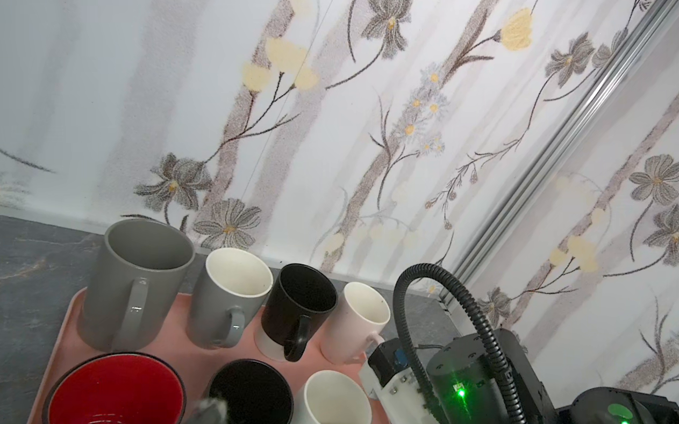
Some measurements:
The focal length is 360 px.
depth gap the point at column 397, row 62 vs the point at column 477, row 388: 39 cm
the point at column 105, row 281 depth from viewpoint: 39 cm
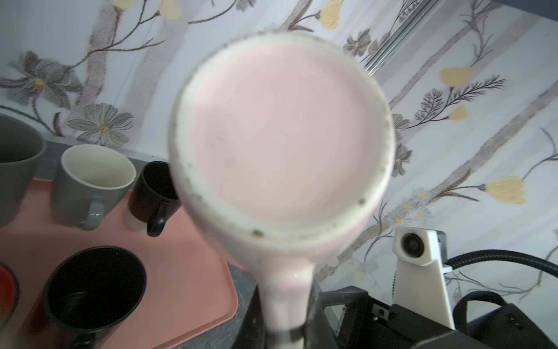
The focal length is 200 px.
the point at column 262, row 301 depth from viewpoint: 7 cm
